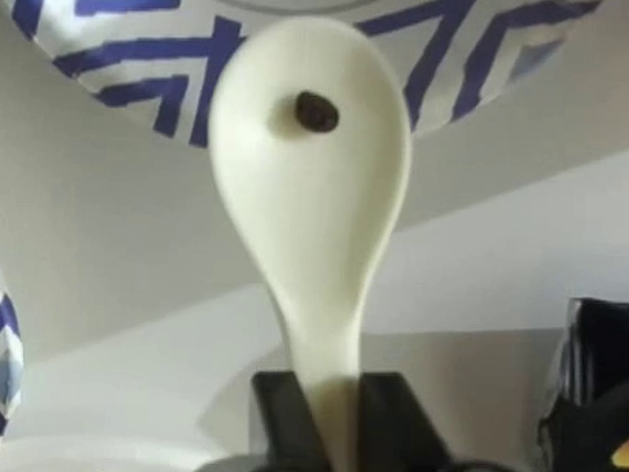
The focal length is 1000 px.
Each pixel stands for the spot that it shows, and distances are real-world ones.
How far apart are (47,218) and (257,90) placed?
0.120 m

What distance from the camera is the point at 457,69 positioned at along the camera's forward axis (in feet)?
0.763

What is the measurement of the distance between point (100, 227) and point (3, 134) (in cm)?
3.7

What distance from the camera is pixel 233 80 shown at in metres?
0.178

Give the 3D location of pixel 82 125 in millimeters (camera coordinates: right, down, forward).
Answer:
(-62, -30, 266)

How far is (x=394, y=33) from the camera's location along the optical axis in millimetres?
242

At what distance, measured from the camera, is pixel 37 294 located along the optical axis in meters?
0.286

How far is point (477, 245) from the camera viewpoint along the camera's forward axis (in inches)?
11.20

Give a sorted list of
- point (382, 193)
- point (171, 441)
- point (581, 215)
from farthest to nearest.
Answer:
point (171, 441)
point (581, 215)
point (382, 193)

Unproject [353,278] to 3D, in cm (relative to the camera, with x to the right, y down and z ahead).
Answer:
(0.6, 0.7, 17.3)

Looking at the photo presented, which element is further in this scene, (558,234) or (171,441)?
(171,441)

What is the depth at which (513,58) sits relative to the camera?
229 mm

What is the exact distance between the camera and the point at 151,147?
0.884ft

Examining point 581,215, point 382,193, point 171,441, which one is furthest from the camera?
point 171,441

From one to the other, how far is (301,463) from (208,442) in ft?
0.607

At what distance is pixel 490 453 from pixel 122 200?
0.447 feet

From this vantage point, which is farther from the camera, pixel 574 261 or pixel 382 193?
pixel 574 261

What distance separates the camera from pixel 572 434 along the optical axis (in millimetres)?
278

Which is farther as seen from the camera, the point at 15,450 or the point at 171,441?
the point at 171,441

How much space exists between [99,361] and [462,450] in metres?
0.114

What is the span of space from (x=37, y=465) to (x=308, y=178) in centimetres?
15.7

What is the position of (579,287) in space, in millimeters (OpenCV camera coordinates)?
(71, 15, 291)

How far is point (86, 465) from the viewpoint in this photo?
0.286m
